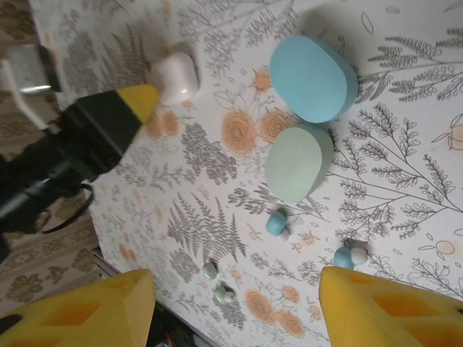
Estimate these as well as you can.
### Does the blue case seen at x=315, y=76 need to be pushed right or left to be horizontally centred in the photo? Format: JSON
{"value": "left"}

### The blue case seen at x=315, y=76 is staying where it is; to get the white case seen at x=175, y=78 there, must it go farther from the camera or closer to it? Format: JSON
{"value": "closer"}

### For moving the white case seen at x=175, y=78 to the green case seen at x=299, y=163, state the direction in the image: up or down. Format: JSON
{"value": "down"}

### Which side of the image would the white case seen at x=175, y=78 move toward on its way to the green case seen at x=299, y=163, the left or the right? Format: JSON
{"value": "right"}

